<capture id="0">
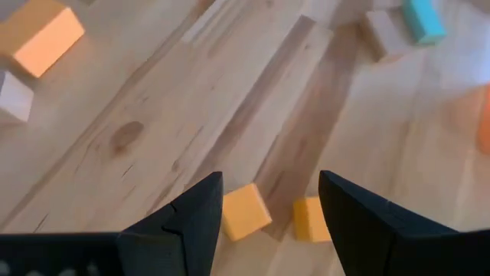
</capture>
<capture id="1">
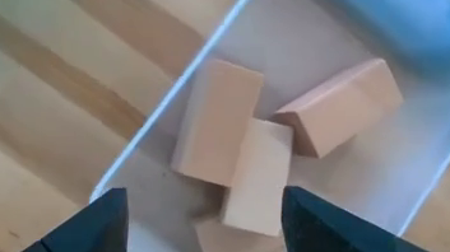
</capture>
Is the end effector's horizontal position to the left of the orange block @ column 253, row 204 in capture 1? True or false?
true
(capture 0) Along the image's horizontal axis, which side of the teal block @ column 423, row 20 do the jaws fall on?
left
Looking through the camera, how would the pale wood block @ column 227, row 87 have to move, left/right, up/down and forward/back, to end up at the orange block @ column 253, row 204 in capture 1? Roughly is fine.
right by 14 mm; down by 60 mm; forward by 5 mm
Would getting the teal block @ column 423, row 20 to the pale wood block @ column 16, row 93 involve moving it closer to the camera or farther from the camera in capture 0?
closer
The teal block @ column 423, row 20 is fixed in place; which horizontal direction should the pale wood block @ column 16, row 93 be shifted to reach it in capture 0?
right
